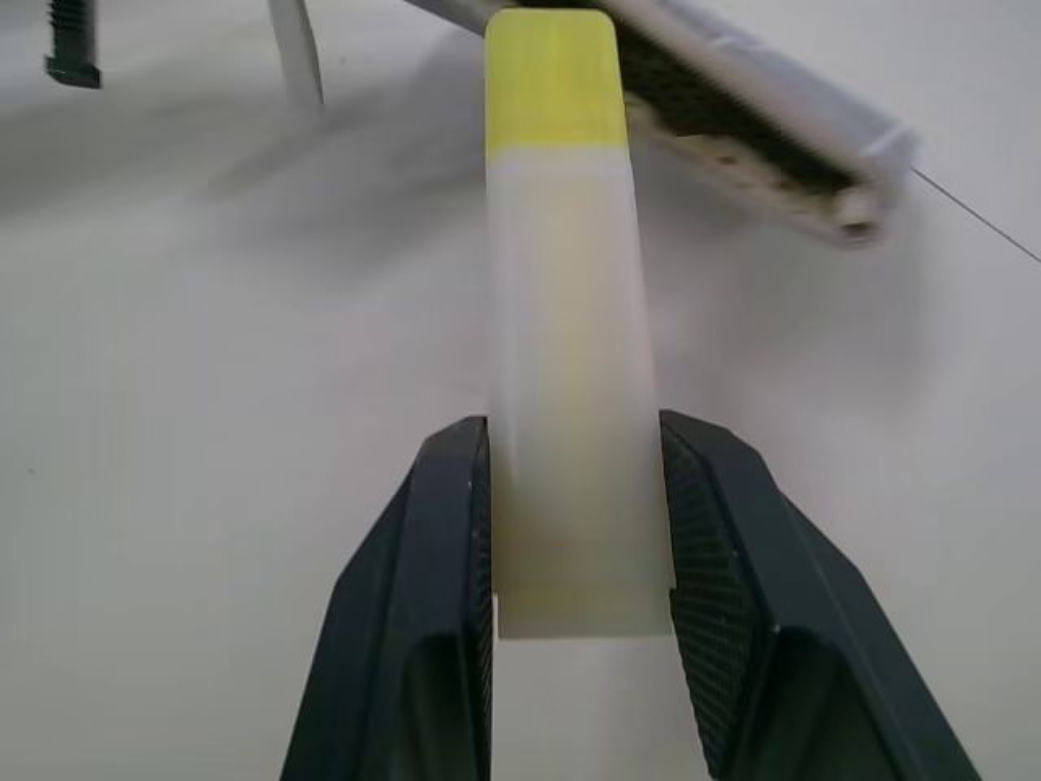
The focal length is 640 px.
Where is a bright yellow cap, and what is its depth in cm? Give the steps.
Position in the image: (550, 61)
Endpoints: (486, 84), (618, 74)
Apparent size = √((618 − 486)² + (84 − 74)²) = 132 px
Real size ≈ 2.2 cm
Distance from the camera = focal length × real size ÷ apparent size = 640 × 2.2 ÷ 132 = 10.7 cm
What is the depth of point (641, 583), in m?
0.080
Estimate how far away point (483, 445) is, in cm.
8.3
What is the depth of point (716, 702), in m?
0.067
